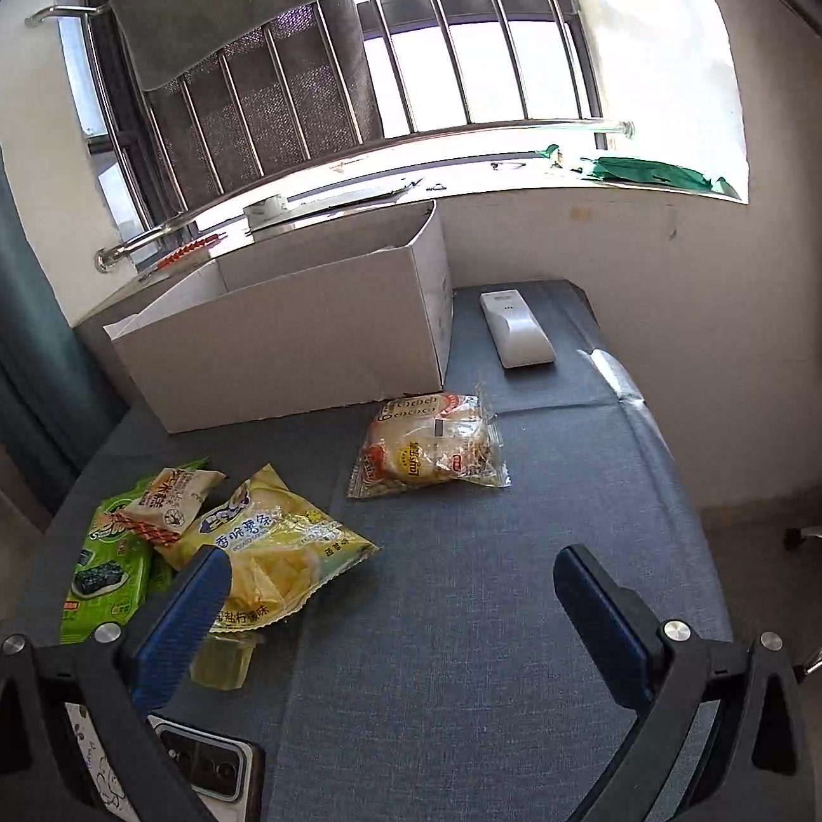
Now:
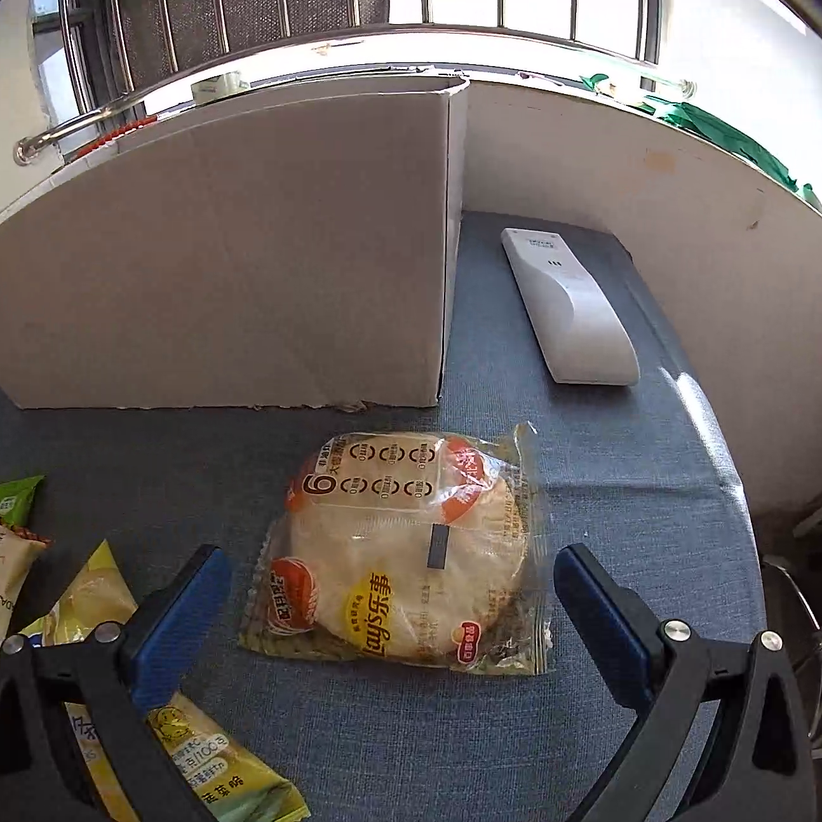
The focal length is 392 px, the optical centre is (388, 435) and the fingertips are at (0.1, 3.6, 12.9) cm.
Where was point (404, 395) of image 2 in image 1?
[423, 385]
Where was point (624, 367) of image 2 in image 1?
[544, 353]
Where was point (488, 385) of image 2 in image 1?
[470, 376]
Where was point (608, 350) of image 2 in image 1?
[533, 346]
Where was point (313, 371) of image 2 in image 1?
[376, 378]
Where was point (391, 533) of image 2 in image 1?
[418, 427]
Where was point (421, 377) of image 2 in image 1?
[431, 375]
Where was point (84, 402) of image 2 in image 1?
[233, 417]
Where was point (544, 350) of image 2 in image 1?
[500, 353]
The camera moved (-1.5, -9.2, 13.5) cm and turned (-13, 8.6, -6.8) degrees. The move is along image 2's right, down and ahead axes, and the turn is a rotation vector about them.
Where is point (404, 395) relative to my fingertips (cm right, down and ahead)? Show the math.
In image 1: (423, 385)
Lens distortion: small
Without the rotation = (423, 385) rotated by (13, -8.6, 6.8) degrees = (376, 292)
Shift in y = 292 - 395 = -103 px
Pixels from centre = 292 - 435 = -143 px
Depth = (focal length * move down - pixels from centre * move ahead) / shift = (392 * (-9.2) - (-143) * 13.5) / (-103) = (-3606.4 - (-1930.5)) / (-103) = -1675.9 / (-103) = 16.3 cm
Right of the camera = (x - centre x) * depth / focal length = (404 - 388) * 16.3 / 392 = 0.7 cm
Down from the camera = (y - centre y) * depth / focal length = (395 - 435) * 16.3 / 392 = -1.7 cm
From the fingertips = (right, down, depth) - fingertips = (0.7, -1.7, 16.3) - (0.1, 3.6, 12.9) = (0.6, -5.3, 3.4) cm
Would closing now pinch that exact spot? no
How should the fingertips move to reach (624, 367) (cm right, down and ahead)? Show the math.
In image 1: (544, 353)
Lens distortion: too large to triangulate
Estimated depth ~ 15.5 cm
Right of the camera ~ 10.9 cm
Down from the camera ~ -3.2 cm
From the fingertips = (right, down, depth) - fingertips = (10.9, -3.2, 15.5) - (0.1, 3.6, 12.9) = (10.8, -6.8, 2.6) cm
Would closing now pinch that exact spot? no
